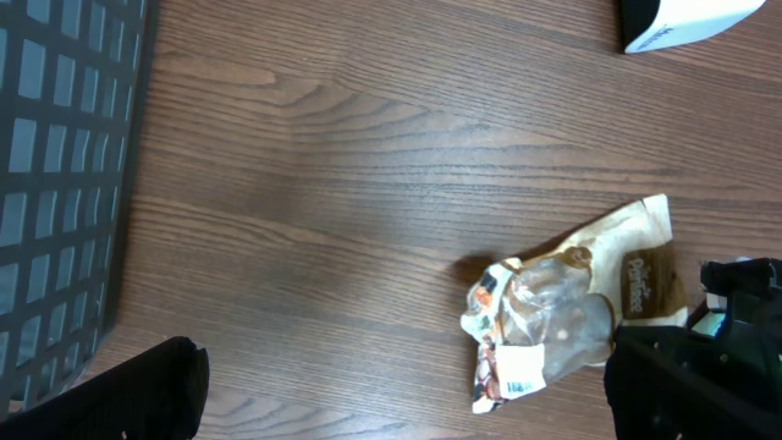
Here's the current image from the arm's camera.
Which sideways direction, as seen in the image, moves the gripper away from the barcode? left
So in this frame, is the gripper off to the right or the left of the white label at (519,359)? left
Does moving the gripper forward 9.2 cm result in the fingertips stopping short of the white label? yes
